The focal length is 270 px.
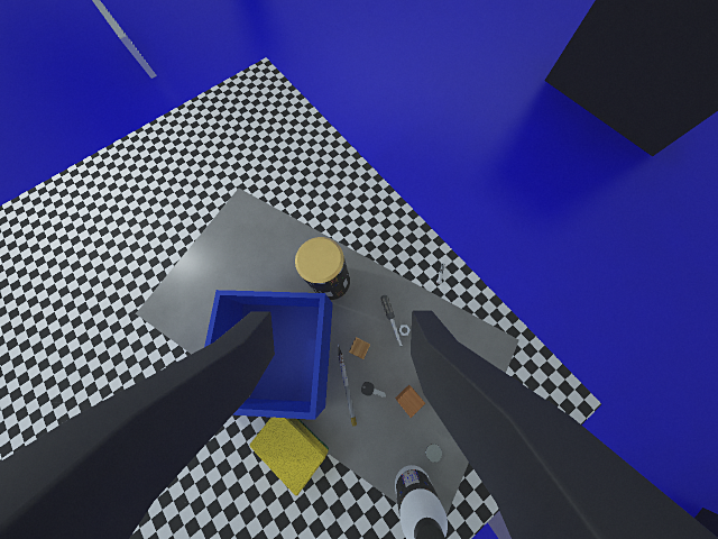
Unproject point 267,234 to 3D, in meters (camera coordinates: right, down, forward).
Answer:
(-0.173, -0.067, 0.504)

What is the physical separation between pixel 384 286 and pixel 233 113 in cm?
51.8

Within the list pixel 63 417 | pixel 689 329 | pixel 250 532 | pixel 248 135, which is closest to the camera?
pixel 250 532

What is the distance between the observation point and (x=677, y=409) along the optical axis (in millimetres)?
1117

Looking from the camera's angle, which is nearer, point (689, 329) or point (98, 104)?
point (689, 329)

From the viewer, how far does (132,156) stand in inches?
22.61

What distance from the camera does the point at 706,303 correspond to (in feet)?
4.068

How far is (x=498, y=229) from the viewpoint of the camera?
54.93 inches

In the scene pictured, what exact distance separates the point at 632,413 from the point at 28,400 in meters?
1.861

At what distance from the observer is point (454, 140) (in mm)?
1577

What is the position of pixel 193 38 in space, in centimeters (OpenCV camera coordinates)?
(-121.1, -168.8, 194.9)

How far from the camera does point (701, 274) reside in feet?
4.203

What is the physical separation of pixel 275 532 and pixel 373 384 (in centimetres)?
23.4

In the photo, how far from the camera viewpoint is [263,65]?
0.642 metres

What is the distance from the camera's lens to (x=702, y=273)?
50.49 inches

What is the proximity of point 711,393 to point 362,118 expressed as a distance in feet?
7.031

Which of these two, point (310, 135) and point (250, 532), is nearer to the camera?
point (250, 532)
